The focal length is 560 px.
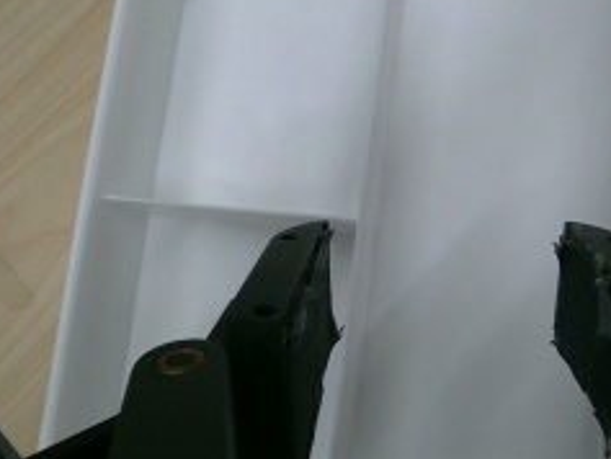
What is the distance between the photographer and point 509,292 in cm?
15.9

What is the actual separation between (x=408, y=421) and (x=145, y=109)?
0.126 metres

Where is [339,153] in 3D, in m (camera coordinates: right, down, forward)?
(0.011, -0.024, 0.179)

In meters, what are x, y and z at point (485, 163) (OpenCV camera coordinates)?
(0.056, -0.020, 0.166)

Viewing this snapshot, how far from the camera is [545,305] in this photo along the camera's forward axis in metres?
0.156

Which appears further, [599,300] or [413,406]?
[413,406]

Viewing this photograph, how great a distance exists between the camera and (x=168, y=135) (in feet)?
0.640

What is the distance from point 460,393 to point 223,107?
119mm

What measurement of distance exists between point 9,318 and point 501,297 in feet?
0.526

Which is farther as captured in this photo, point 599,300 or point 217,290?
point 217,290

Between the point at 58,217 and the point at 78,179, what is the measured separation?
15mm

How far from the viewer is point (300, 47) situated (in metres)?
0.187

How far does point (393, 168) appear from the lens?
17.4 centimetres

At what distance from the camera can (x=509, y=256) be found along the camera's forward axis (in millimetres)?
161

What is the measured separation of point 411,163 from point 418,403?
0.240 ft

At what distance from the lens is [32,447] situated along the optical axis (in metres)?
0.192

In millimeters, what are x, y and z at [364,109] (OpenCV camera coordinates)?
(19, -38, 179)

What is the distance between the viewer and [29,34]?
0.214 metres

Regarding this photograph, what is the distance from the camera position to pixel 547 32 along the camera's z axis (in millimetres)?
167

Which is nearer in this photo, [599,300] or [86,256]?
[599,300]

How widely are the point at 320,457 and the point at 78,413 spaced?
71 millimetres
